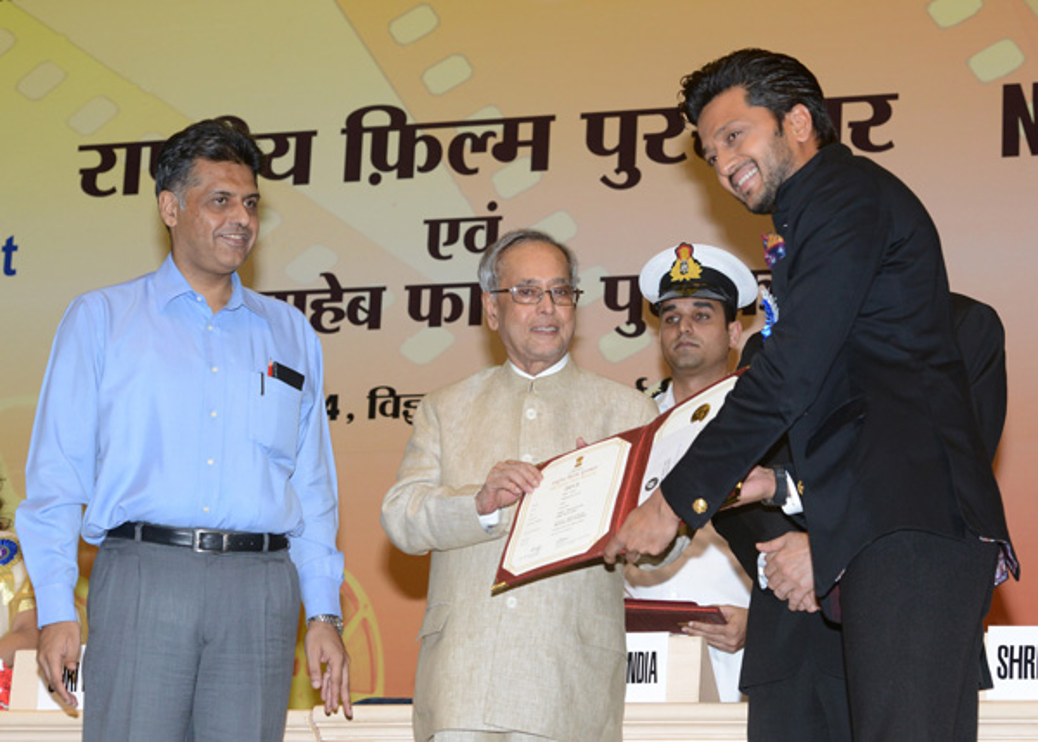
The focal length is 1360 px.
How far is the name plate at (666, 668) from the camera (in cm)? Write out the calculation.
Edges: (626, 668), (712, 668)
Physical size ~ 21.4 cm
Size in pixels = 712 - 626 = 86 px
Distance = focal length * physical size / size in pixels = 1360 * 21.4 / 86 = 338.4 cm
